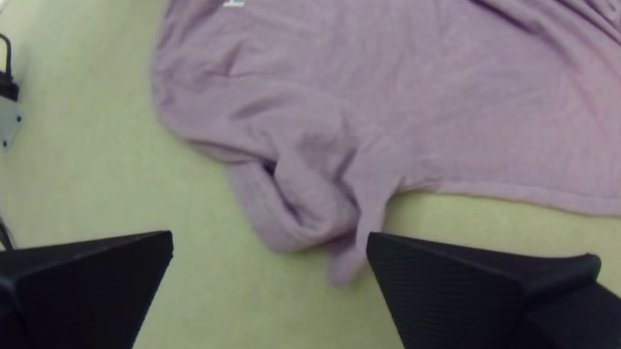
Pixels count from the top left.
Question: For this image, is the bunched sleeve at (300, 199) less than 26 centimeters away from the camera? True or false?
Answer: true

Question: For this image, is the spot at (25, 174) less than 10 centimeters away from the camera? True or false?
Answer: false

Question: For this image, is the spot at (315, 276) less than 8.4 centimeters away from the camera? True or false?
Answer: false

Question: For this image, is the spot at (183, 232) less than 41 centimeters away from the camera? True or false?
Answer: true

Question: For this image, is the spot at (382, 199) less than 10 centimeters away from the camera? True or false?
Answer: false

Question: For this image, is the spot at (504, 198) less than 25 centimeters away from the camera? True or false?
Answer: true

